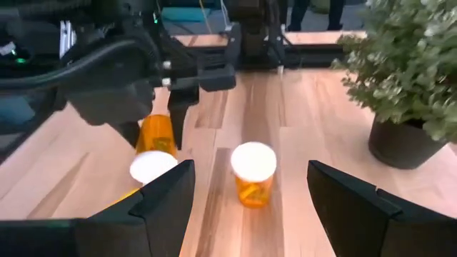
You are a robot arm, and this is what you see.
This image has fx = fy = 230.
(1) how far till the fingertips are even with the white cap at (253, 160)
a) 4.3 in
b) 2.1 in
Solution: a)
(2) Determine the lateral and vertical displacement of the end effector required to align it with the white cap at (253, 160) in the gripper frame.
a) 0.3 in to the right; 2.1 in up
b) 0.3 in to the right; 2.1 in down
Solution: b)
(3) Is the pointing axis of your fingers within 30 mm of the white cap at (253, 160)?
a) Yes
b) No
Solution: b)
